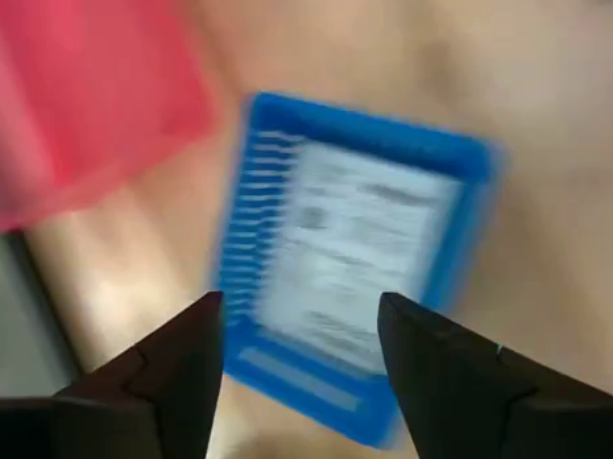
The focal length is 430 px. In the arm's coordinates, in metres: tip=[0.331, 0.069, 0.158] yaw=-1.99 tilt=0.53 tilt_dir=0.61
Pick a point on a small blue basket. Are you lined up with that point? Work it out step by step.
Small blue basket: at (347, 264)
Where the gripper would land: (391, 256)
Gap right in the image ≈ -0.022 m
Gap up in the image ≈ -0.005 m
Image right, in the arm's axes = (cos(yaw), sin(yaw)) = (cos(-1.99), sin(-1.99)) = (-0.407, -0.913)
Image up, in the arm's axes = (-sin(yaw), cos(yaw)) = (0.913, -0.407)
Move = gap right * image right + gap up * image up = -0.022 * (-0.407, -0.913) + (-0.005) * (0.913, -0.407) = (0.004, 0.022) m
Target = tip + move = (0.331, 0.069) + (0.004, 0.022) = (0.335, 0.091) m
Length of the move = sqrt(0.004^2 + 0.022^2) = 0.022 m
Lined up (within 0.02 m)? 0.022 >= 0.02, so no
